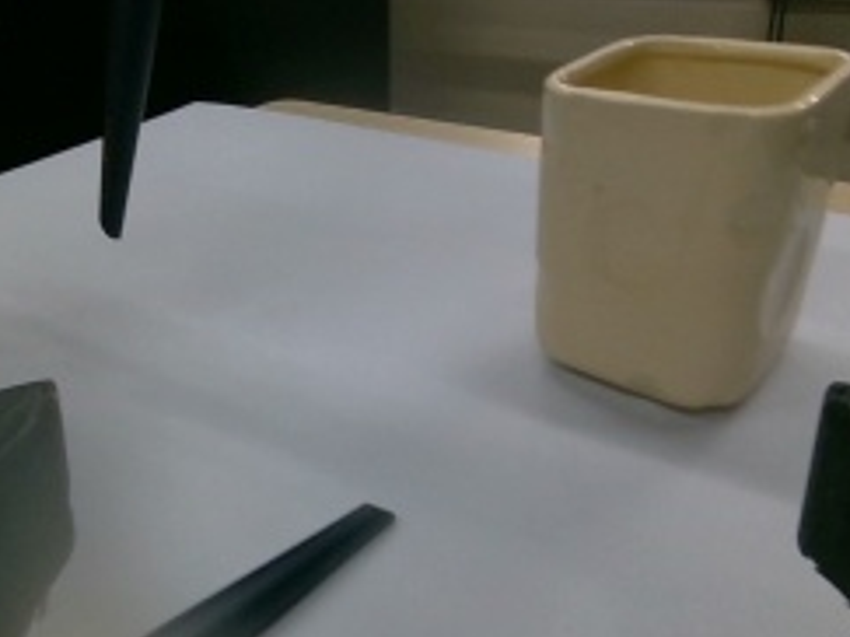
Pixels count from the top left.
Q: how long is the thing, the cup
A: 13.3 cm
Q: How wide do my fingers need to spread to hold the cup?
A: 9.1 cm
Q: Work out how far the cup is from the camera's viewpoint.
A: 23.0 cm
